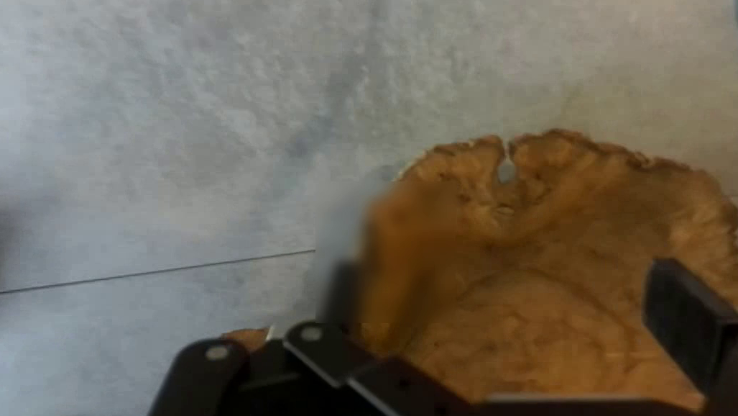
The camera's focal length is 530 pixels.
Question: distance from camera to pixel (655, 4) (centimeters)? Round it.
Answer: Estimated at 26 cm.

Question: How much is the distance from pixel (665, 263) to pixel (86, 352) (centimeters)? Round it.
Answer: Looks like 31 cm.

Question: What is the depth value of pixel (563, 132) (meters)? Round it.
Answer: The depth is 0.23 m.

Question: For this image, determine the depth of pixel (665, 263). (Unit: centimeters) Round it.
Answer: Estimated at 14 cm.

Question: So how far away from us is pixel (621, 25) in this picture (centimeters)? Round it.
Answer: The camera is 26 cm from pixel (621, 25).

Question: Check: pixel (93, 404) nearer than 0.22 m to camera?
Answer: nope

